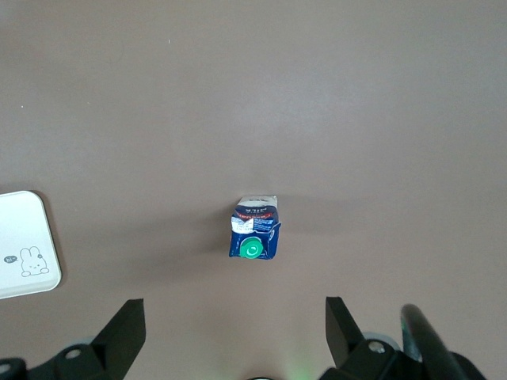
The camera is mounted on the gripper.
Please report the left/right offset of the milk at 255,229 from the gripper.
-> 1.4 cm to the right
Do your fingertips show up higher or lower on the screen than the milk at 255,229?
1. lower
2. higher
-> 1
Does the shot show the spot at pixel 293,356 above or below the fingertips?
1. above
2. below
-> 2
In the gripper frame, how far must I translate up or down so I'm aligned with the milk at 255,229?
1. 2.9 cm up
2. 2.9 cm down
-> 2
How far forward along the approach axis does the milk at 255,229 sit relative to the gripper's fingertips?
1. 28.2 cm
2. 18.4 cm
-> 1
